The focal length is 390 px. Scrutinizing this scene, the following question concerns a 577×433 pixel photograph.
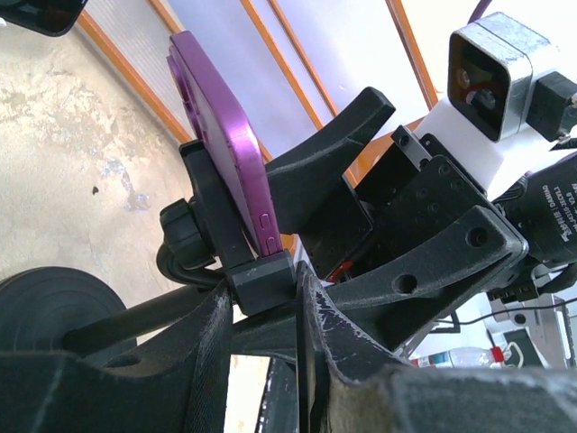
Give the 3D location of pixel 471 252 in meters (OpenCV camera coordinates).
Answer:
(0.070, 0.014, 0.147)

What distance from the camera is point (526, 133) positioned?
0.557 feet

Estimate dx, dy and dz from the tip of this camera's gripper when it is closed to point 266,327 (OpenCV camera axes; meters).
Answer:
(-0.003, 0.017, 0.005)

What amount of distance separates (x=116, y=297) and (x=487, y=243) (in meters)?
0.256

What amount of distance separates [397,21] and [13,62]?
0.379 m

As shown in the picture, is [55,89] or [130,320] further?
[55,89]

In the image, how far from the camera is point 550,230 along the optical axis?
20.8 cm

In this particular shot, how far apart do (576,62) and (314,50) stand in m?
0.575

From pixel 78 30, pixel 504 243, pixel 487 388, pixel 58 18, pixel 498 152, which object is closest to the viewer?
pixel 487 388

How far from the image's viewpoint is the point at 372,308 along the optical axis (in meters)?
0.172

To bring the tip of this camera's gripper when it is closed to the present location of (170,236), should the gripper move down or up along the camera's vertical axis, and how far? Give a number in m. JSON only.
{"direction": "up", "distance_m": 0.019}

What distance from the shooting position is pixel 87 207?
1.046ft

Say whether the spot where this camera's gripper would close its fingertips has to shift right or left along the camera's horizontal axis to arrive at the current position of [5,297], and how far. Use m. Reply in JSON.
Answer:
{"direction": "left", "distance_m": 0.161}

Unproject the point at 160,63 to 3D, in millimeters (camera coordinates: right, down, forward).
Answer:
(-165, -197, 502)

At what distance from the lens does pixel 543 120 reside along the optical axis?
6.20 inches

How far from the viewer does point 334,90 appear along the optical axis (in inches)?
27.68

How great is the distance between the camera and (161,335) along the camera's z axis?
92mm

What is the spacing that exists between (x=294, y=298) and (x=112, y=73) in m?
0.379

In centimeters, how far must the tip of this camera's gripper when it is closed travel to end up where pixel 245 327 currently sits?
2.1

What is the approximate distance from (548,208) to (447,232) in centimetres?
9.5

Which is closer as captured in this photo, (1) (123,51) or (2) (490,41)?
(2) (490,41)

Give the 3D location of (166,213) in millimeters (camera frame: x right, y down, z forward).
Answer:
(-48, -1, 153)

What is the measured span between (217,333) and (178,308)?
11.6cm

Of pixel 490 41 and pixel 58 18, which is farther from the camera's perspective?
pixel 58 18

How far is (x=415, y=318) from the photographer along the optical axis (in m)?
0.169

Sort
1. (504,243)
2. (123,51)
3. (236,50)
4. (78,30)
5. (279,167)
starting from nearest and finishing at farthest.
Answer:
(504,243)
(279,167)
(78,30)
(123,51)
(236,50)

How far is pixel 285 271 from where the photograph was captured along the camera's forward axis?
0.428 feet
